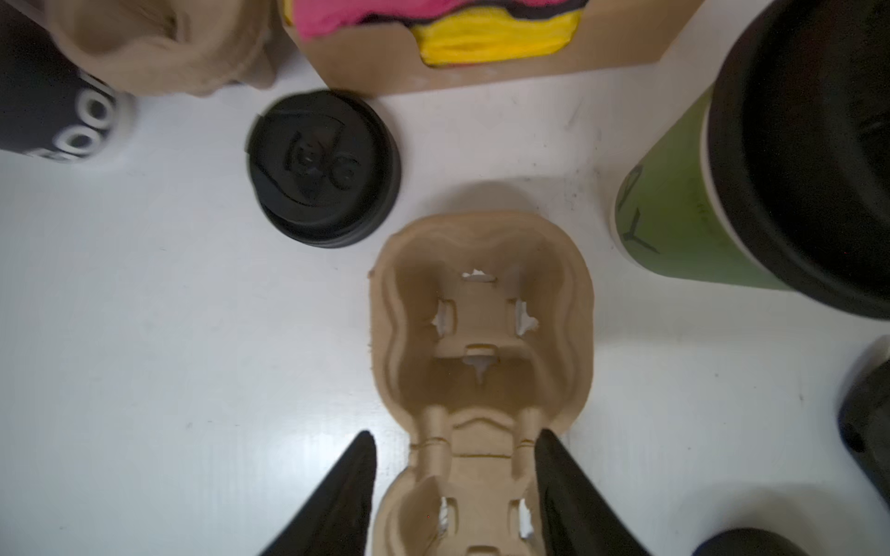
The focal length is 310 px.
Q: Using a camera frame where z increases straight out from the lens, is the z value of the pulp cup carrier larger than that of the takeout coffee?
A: yes
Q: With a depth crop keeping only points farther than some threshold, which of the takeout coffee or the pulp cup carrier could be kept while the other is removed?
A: the pulp cup carrier
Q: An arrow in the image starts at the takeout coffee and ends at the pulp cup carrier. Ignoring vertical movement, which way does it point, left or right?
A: left
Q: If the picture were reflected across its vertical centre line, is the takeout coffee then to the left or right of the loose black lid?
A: left
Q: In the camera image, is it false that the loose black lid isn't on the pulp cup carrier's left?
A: yes
